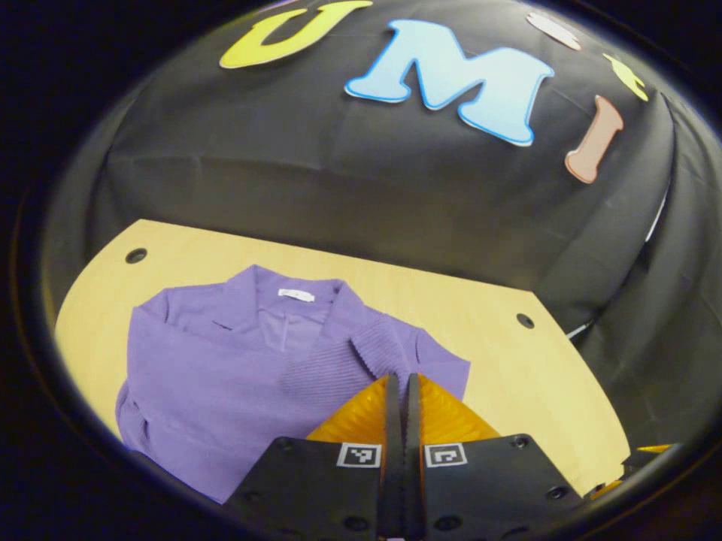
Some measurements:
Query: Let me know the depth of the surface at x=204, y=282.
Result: about 37.6 centimetres
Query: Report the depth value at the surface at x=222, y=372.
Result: about 24.4 centimetres
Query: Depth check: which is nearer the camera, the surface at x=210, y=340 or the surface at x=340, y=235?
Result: the surface at x=210, y=340
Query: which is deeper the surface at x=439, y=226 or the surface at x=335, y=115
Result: the surface at x=439, y=226
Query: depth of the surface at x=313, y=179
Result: about 45.9 centimetres
